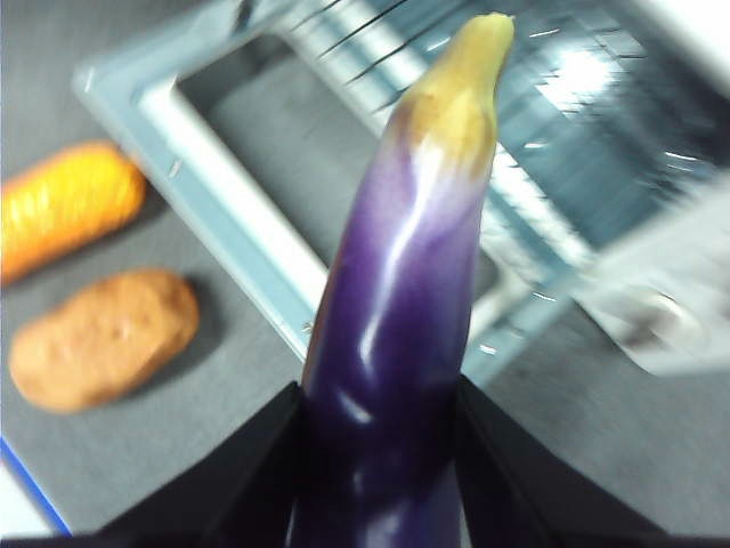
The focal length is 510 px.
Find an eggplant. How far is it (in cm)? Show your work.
Location: (395, 331)
Opposite edges: (331, 274), (472, 289)
Size in the image = sqrt((472 - 331)^2 + (289 - 274)^2) = 142 px
Physical size: about 2.7 cm
Distance = focal length * physical size / size in the image = 510 * 2.7 / 142 = 9.7 cm
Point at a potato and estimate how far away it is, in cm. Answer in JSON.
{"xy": [103, 336], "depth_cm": 25.6}
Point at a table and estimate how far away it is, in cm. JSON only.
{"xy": [172, 445], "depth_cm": 29.4}
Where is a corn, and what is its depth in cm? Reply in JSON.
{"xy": [62, 207], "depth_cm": 29.0}
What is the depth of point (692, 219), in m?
0.223
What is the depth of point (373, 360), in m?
0.093
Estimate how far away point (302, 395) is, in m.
0.108
